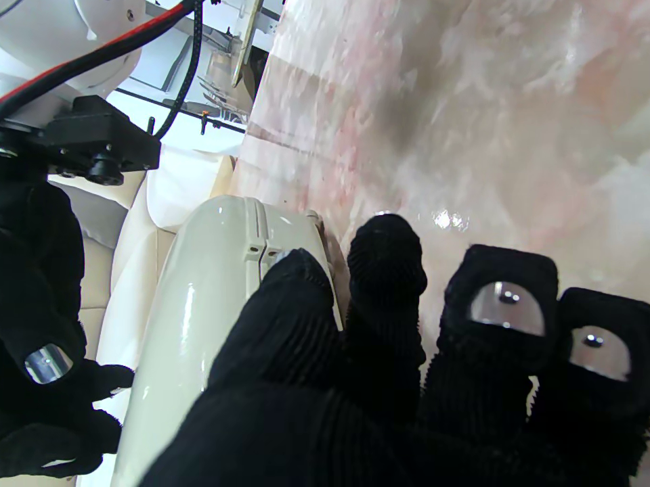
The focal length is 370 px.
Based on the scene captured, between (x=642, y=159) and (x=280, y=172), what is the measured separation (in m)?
0.40

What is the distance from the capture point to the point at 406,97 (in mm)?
236

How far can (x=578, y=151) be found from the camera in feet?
0.40

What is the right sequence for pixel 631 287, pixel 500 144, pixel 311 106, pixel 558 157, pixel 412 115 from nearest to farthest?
1. pixel 631 287
2. pixel 558 157
3. pixel 500 144
4. pixel 412 115
5. pixel 311 106

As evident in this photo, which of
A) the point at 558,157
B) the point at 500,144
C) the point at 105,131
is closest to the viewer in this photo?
the point at 558,157

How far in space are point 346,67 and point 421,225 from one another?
0.21m

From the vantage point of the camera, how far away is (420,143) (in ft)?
0.69

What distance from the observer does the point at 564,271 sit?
119 mm

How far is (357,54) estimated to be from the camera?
326 mm

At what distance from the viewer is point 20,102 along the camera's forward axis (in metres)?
0.19

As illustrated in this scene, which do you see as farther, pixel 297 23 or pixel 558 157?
pixel 297 23

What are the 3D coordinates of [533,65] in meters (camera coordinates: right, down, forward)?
(0.088, -0.075, 0.149)

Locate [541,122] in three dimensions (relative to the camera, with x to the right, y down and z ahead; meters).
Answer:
(0.085, -0.048, 0.140)

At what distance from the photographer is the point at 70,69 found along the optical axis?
195 millimetres

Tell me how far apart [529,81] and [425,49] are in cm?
9.8

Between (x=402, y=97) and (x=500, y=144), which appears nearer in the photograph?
(x=500, y=144)

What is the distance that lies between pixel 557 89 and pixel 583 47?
0.053ft

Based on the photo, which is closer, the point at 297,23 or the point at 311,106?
the point at 311,106

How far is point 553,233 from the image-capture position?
0.12 m

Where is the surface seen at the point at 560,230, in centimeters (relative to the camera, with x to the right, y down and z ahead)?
(8.3, -0.5, 12.3)

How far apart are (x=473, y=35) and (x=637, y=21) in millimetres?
86

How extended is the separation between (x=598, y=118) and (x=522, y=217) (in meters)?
0.04

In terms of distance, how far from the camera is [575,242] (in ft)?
0.38
